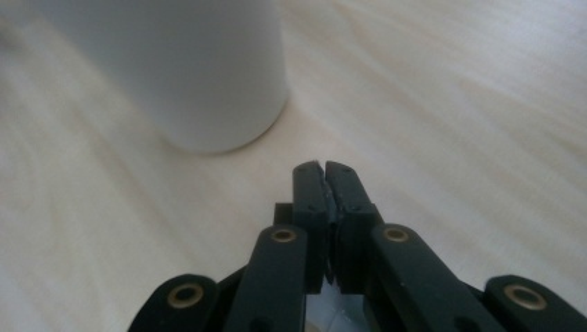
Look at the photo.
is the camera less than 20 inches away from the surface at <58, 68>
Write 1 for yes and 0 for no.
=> 1
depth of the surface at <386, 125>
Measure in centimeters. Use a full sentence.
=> The surface at <386, 125> lies at roughly 14 centimeters from the camera.
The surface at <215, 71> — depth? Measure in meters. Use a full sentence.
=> From the viewpoint of this photo, the surface at <215, 71> is 0.10 meters away.
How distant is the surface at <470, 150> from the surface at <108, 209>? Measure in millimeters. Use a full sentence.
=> A straight line from the surface at <108, 209> to the surface at <470, 150> would be 167 millimeters long.
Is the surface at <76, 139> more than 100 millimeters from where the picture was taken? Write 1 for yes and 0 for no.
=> 1
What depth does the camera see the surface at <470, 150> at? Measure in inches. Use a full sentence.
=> From the lens, the surface at <470, 150> is about 5 inches away.
